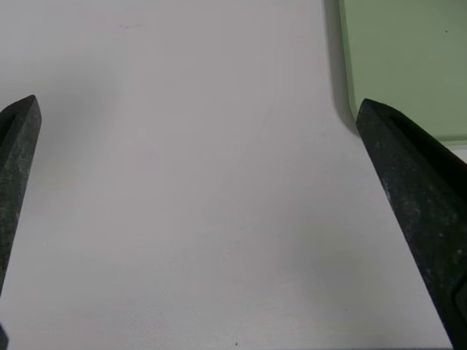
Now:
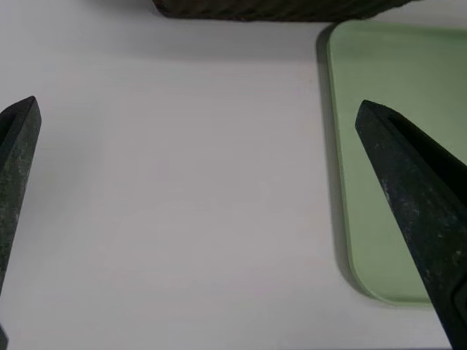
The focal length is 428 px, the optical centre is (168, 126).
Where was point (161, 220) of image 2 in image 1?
[124, 76]
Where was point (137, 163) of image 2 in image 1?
[88, 9]
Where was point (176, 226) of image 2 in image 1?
[144, 81]
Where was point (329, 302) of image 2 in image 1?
[325, 152]
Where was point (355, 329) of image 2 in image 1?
[354, 178]
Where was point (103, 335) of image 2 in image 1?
[68, 211]
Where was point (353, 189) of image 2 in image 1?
[352, 22]
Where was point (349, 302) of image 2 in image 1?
[348, 150]
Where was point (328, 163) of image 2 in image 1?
out of view
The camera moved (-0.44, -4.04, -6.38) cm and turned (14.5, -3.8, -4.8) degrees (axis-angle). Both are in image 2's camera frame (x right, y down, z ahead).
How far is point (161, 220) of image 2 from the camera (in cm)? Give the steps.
In image 1: (124, 76)
Lens distortion: small
Without the rotation = (124, 76) rotated by (-14.5, 3.8, 4.8) degrees = (152, 182)
Parallax in y = 182 − 220 = -38 px
Pixels from centre = 182 − 126 = 56 px
Depth = (focal length × move down − pixels from centre × move ahead) / parallax = (428 × (-4.04) − 56 × (-6.38)) / (-38) = (-1729.12 − (-357.28)) / (-38) = -1371.84 / (-38) = 36.1 cm
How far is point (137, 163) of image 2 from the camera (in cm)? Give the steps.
In image 1: (88, 9)
Lens distortion: small
Without the rotation = (88, 9) rotated by (-14.5, 3.8, 4.8) degrees = (125, 116)
Parallax in y = 116 − 163 = -47 px
Pixels from centre = 116 − 126 = -10 px
Depth = (focal length × move down − pixels from centre × move ahead) / parallax = (428 × (-4.04) − (-10) × (-6.38)) / (-47) = (-1729.12 − 63.8) / (-47) = -1792.92 / (-47) = 38.1 cm
